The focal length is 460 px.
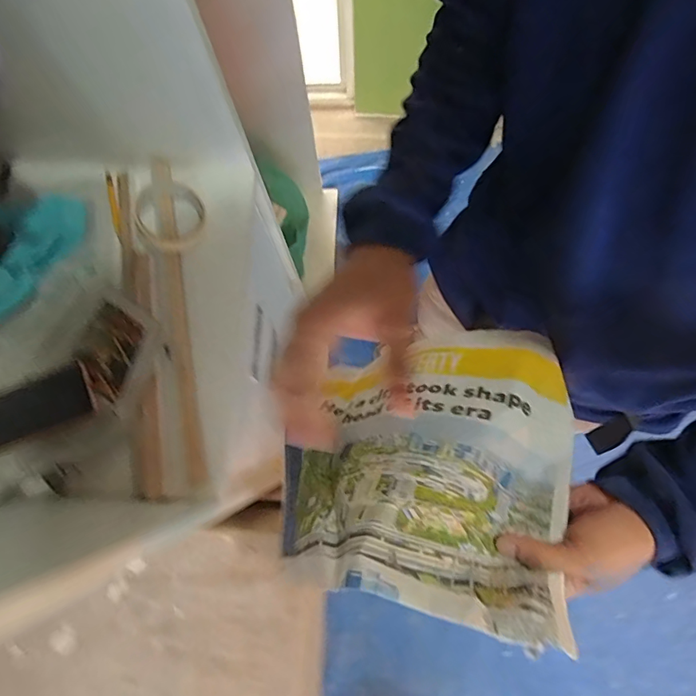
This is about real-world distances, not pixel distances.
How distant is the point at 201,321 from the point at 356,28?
49.21 inches

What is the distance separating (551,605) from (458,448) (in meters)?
0.115

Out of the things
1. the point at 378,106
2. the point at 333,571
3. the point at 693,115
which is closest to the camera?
the point at 693,115

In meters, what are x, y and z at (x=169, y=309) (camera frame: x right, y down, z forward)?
(-0.228, -0.049, 0.584)

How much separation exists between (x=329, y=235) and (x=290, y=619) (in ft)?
4.239

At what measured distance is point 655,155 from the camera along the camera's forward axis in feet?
0.806

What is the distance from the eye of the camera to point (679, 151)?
235mm

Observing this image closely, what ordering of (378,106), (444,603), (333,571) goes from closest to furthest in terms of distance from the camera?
(444,603) → (333,571) → (378,106)

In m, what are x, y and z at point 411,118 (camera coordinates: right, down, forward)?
(0.052, -0.187, 0.372)

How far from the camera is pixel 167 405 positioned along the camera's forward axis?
57.8 centimetres

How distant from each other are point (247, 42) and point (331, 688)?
5.381 feet

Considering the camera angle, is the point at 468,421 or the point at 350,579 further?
the point at 468,421

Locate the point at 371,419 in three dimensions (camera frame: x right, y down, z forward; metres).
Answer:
(0.021, 0.065, 0.417)

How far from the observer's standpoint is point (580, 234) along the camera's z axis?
0.320 meters

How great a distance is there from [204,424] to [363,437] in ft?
0.942

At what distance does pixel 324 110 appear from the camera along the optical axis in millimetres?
1661

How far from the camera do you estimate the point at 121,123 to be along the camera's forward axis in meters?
0.627

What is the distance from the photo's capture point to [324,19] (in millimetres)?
1433

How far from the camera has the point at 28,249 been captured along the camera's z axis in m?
0.590

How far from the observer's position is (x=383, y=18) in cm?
145.9

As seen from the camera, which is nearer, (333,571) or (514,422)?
(333,571)

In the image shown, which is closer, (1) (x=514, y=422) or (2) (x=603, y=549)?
(2) (x=603, y=549)

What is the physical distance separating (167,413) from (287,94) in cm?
86.4
